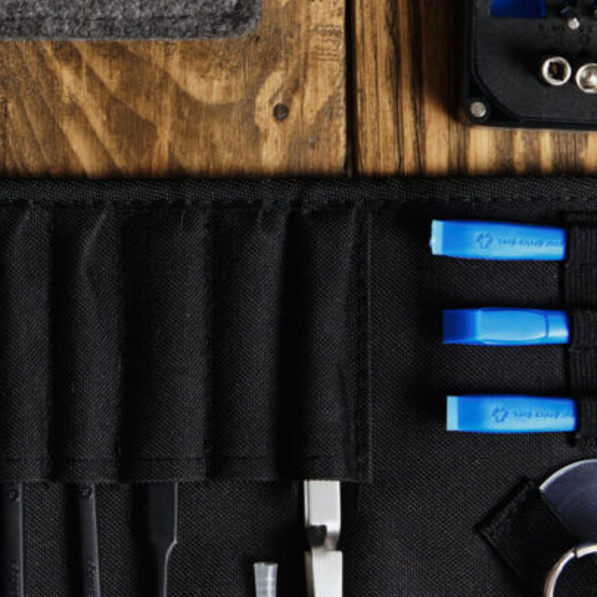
Quick one: depth of the blue labeled tool at <497, 241> in cm? Roughly is fine. Reply in plain English.
Answer:
The blue labeled tool at <497, 241> sits 52 centimeters from the camera.
Less than 40 centimeters between the lens and the spot at <186, 2>?
Answer:
nope
Checking: how far is the spot at <90, 156> from my camera right now in cm? Roughly is fine. Reply in plain English.
Answer:
The distance between the lens and the spot at <90, 156> is 53 centimeters.
distance from the blue labeled tool at <497, 241> to the spot at <186, 2> in cm? Roughly is fine. Reply in plain English.
Answer:
The distance from the blue labeled tool at <497, 241> to the spot at <186, 2> is 10 centimeters.
Not the pixel distance, the real one: how far is the spot at <257, 412> from the spot at <594, 522> in cm? Roughly is fine. Reply in plain English.
Answer:
Going straight from the spot at <257, 412> to the spot at <594, 522> covers 9 centimeters.
What's the camera depth reading for the spot at <257, 412> in cm? Roughly is fine. Reply in plain English.
Answer:
Judging by eye, the spot at <257, 412> is 51 centimeters from the camera.
Tell me the distance from the viewpoint to the spot at <594, 522>. In cm, please. Roughly is fine. Reply in plain English.
Answer:
From the viewpoint of this photo, the spot at <594, 522> is 52 centimeters away.
